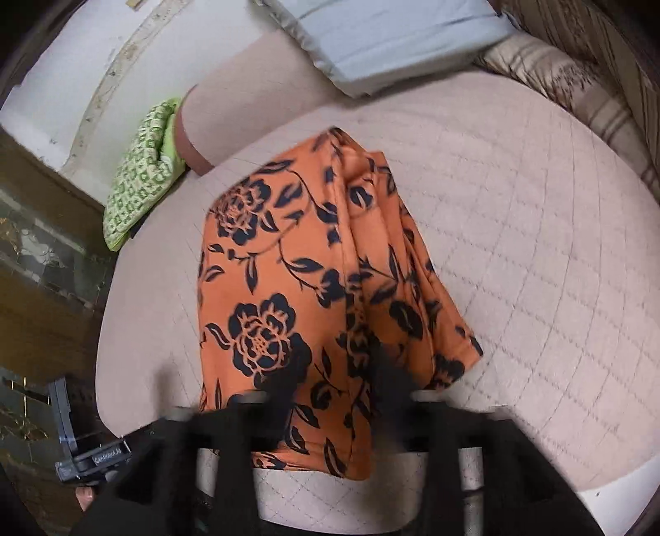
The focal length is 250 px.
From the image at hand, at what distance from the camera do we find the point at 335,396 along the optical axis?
11.7 cm

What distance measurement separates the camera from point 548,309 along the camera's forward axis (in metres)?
0.12

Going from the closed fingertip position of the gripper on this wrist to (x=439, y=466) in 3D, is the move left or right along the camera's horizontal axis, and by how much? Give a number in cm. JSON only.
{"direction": "right", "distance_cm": 2.6}

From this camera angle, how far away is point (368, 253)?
151mm

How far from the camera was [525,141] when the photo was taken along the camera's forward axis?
0.18 metres

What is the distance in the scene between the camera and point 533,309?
0.420 ft

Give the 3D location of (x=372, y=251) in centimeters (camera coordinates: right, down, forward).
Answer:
(2.4, -1.6, 15.1)

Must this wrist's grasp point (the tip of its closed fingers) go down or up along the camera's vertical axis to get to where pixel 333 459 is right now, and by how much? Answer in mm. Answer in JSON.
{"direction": "down", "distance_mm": 56}

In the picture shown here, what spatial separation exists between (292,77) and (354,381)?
1.869 feet

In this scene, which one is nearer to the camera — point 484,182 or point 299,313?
point 299,313

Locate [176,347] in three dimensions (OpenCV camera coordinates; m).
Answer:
(-0.223, 0.100, 0.305)

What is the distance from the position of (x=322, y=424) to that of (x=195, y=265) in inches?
13.84

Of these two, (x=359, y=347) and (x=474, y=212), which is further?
(x=474, y=212)

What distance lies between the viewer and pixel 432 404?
0.07 m

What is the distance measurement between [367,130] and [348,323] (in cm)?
30.0

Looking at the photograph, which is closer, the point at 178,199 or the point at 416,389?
the point at 416,389

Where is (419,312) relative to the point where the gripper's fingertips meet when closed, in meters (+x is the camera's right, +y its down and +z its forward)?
(0.050, -0.016, 0.014)

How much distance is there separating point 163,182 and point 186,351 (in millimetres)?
547

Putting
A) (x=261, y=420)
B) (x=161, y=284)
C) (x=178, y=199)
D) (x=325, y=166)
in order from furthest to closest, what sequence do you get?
(x=178, y=199) > (x=161, y=284) > (x=325, y=166) > (x=261, y=420)

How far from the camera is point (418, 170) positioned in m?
0.23

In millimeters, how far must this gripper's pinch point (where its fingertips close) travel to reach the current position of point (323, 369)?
13

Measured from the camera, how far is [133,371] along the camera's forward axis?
0.34 metres

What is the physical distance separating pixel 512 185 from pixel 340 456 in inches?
9.57

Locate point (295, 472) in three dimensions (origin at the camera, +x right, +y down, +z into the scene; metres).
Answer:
(-0.030, 0.158, 0.160)

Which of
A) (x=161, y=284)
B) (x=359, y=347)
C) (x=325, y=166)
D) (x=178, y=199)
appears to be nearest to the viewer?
(x=359, y=347)

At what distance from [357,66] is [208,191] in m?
0.41

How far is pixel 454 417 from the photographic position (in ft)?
0.21
